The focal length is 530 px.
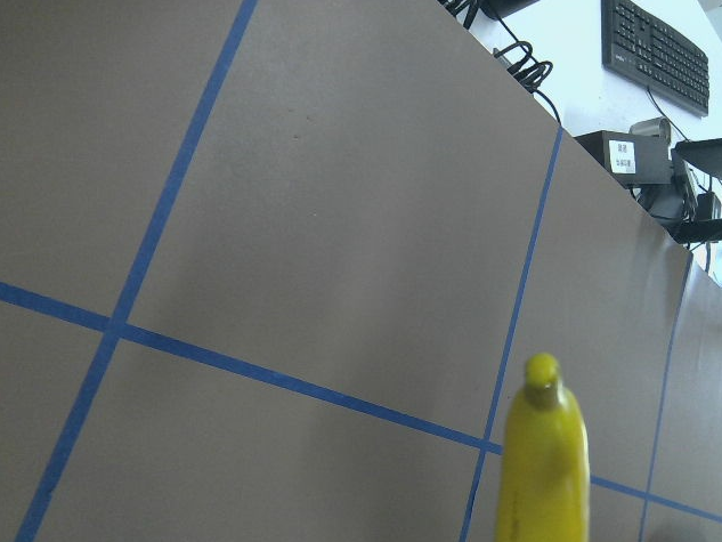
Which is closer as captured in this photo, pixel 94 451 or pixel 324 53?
pixel 94 451

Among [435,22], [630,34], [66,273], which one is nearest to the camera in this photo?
[66,273]

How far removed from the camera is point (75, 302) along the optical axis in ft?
1.08

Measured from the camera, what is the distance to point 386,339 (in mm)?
482

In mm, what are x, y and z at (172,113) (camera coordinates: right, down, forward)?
(-131, -110, 369)

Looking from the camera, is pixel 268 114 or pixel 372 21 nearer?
pixel 268 114

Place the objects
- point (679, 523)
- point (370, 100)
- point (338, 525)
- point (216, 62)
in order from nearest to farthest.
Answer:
point (216, 62)
point (338, 525)
point (370, 100)
point (679, 523)

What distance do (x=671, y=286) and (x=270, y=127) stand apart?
728mm

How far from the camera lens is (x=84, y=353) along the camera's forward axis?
1.088ft

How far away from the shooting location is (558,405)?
0.21 m

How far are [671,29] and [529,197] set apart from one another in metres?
0.77

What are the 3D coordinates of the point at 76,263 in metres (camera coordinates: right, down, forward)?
(-0.177, -0.005, 0.330)

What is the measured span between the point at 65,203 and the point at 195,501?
0.22m

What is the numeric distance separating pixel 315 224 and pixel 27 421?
24.0 cm

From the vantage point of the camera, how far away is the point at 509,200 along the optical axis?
1.956ft

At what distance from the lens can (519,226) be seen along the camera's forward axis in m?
0.61

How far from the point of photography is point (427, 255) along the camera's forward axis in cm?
51.7

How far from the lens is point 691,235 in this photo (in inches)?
39.37

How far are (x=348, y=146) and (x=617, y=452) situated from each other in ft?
1.91

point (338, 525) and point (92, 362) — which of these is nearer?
point (92, 362)

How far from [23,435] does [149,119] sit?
0.698ft

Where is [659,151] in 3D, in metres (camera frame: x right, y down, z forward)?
(0.521, -0.209, 0.921)

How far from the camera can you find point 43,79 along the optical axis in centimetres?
32.1
